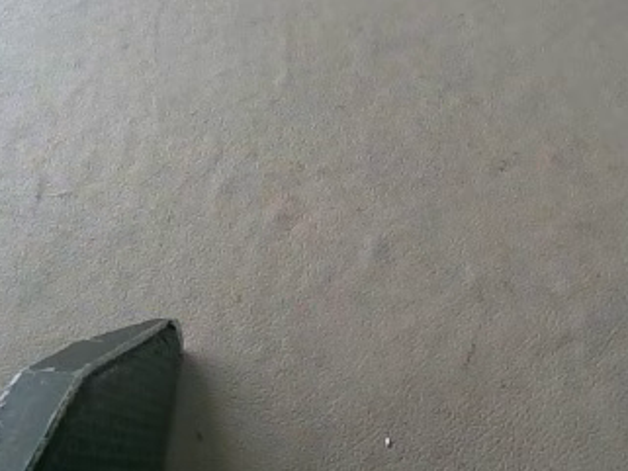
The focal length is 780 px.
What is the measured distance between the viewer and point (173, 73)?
13.8 cm

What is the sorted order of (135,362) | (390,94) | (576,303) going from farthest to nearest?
(390,94), (576,303), (135,362)

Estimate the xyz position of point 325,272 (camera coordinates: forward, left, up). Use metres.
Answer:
(0.113, -0.002, -0.005)

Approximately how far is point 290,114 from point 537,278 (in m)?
0.050

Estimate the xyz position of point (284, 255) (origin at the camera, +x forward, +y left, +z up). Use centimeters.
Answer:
(11.5, 0.4, -0.3)

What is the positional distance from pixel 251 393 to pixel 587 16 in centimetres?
9.4

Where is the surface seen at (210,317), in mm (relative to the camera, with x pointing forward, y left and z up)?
(110, 14, -12)

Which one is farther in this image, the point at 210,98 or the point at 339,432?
the point at 210,98

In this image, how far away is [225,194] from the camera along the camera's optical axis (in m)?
0.123

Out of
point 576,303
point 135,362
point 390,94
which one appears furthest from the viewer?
point 390,94

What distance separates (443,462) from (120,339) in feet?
0.136

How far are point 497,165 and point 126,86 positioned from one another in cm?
6.4

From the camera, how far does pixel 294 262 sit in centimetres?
11.4

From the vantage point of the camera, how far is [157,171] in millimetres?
126

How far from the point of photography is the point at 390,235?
0.379 ft

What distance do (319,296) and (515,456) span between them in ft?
0.115

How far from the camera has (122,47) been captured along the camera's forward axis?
143 mm

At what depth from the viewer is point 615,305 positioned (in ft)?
0.345

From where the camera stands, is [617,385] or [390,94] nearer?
[617,385]

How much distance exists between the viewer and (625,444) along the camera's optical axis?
0.304ft

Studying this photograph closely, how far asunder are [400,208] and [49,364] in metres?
0.060

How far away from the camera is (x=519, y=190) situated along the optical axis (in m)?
0.119

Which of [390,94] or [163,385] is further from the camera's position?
[390,94]
